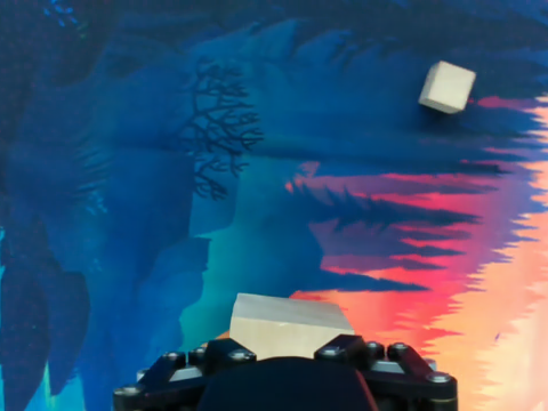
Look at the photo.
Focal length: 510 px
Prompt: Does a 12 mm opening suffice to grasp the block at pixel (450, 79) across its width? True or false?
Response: false

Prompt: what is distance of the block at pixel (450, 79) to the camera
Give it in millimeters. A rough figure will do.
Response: 275

